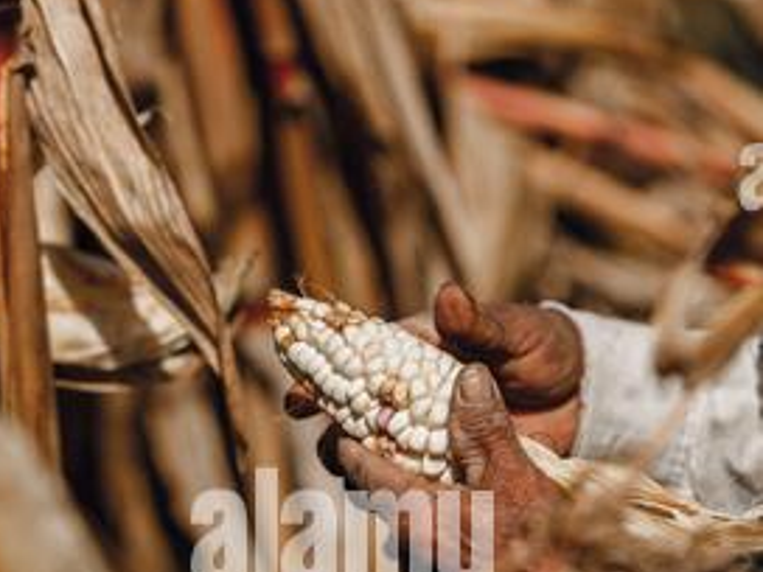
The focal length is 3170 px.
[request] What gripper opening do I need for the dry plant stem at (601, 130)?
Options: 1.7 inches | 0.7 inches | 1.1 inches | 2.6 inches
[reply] 1.1 inches
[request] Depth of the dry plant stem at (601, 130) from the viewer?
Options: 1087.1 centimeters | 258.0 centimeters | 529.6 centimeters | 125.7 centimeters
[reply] 258.0 centimeters
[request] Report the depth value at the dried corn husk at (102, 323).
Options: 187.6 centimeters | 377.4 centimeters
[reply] 187.6 centimeters
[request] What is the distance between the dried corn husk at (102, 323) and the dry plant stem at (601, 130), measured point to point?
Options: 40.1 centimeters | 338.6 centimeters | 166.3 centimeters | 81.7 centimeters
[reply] 81.7 centimeters
